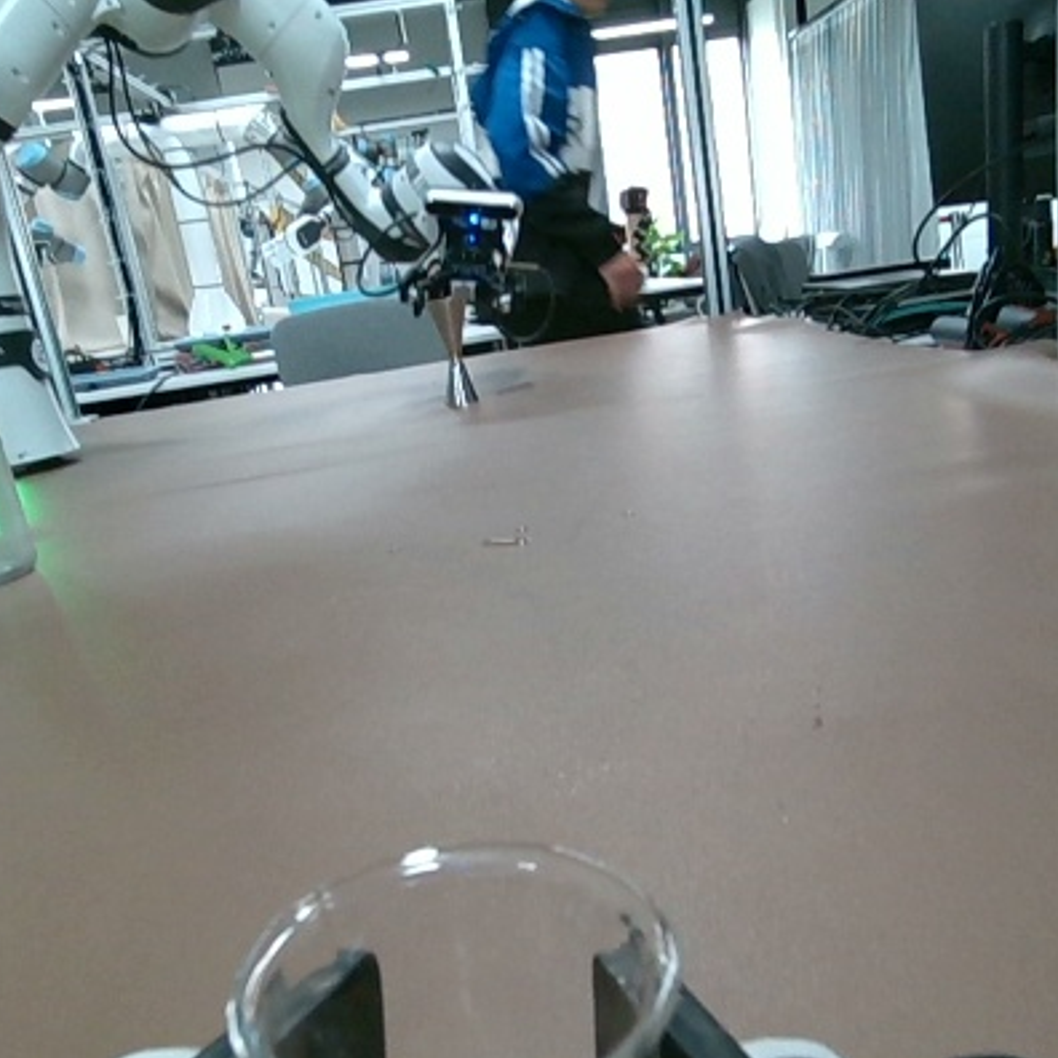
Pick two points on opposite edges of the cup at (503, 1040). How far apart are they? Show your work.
Real span: about 5.1 cm
Edge pixels: (231, 1040), (658, 1040)
Apparent span = 658 - 231 = 427 px
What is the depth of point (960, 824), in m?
0.243
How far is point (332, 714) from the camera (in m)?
0.365
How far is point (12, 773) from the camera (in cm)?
35.4
